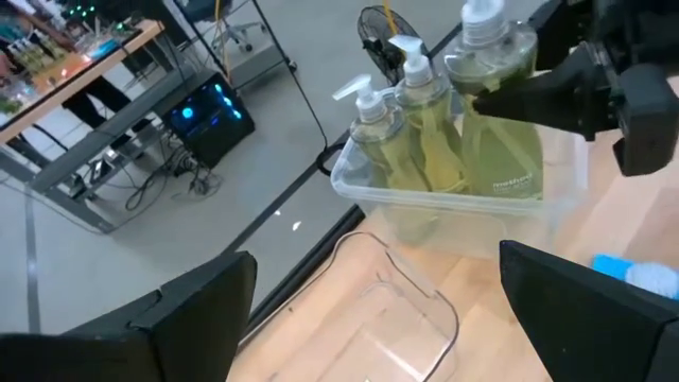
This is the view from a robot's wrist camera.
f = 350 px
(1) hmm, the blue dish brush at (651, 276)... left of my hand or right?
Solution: Right.
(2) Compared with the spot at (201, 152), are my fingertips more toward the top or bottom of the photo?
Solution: Bottom.
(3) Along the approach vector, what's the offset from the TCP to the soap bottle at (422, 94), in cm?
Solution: Around 28 cm.
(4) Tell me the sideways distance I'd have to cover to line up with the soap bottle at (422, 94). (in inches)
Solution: Right by 3 in.
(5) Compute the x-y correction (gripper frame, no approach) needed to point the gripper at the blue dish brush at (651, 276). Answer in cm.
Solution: Right by 28 cm, then down by 12 cm.
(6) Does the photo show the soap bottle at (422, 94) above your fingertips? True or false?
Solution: True.
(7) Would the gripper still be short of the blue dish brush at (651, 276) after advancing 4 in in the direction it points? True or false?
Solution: True.
